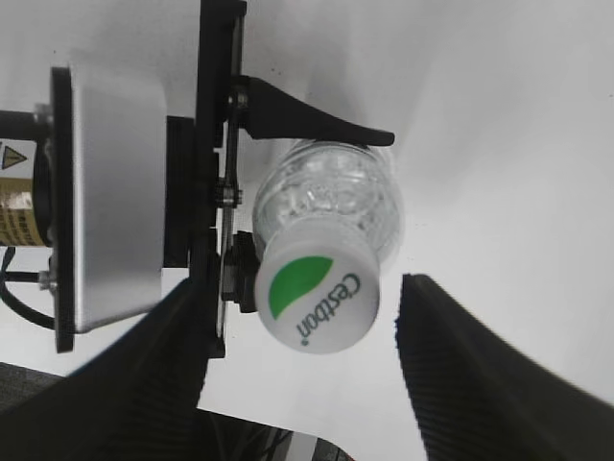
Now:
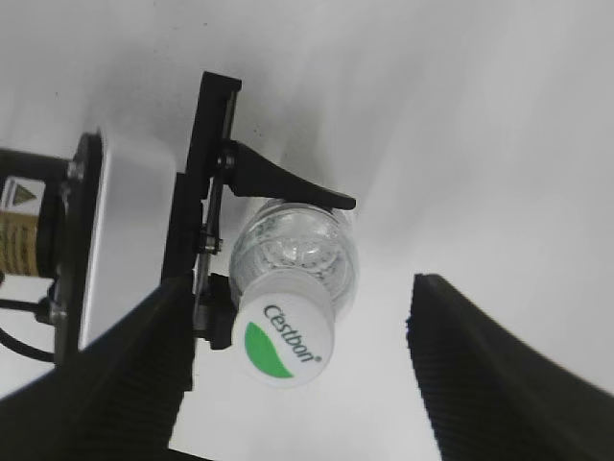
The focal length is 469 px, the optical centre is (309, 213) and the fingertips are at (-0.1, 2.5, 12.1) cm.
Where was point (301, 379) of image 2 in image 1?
[341, 344]
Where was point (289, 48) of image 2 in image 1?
out of view
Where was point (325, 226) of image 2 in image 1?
[362, 165]
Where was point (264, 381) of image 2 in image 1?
[298, 348]
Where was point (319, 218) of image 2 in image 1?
[354, 157]
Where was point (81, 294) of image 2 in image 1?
[70, 261]
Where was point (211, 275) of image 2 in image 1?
[237, 233]
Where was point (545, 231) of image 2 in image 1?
out of view
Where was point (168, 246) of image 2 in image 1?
[170, 199]
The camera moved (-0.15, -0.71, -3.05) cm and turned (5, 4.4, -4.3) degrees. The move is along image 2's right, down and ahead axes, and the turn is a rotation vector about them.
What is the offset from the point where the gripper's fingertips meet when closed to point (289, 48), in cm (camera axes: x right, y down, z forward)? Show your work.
Same point in image 1: out of view, so can't triangulate
Depth ≈ 28.7 cm
Right of the camera = (x - centre x) × depth / focal length = (289 - 309) × 28.7 / 469 = -1.2 cm
Down from the camera = (y - centre y) × depth / focal length = (48 - 213) × 28.7 / 469 = -10.1 cm
Offset = (right, down, depth) - fingertips = (-1.2, -10.1, 28.7) - (-0.1, 2.5, 12.1) = (-1.1, -12.6, 16.6) cm
Between the fingers? no
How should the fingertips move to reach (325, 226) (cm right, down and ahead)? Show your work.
Same point in image 1: (362, 165)
Lens distortion: small
Without the rotation = (362, 165) rotated by (-5, -4.4, 4.3) degrees = (327, 209)
Shift in y = 209 - 226 = -17 px
Pixels from centre = 209 - 213 = -4 px
Depth = (focal length × move down - pixels from centre × move ahead) / shift = (469 × (-0.71) - (-4) × (-3.05)) / (-17) = (-332.99 - 12.2) / (-17) = -345.19 / (-17) = 20.3 cm
Right of the camera = (x - centre x) × depth / focal length = (325 - 309) × 20.3 / 469 = 0.7 cm
Down from the camera = (y - centre y) × depth / focal length = (226 - 213) × 20.3 / 469 = 0.6 cm
Offset = (right, down, depth) - fingertips = (0.7, 0.6, 20.3) - (-0.1, 2.5, 12.1) = (0.8, -1.9, 8.2) cm
Between the fingers? no
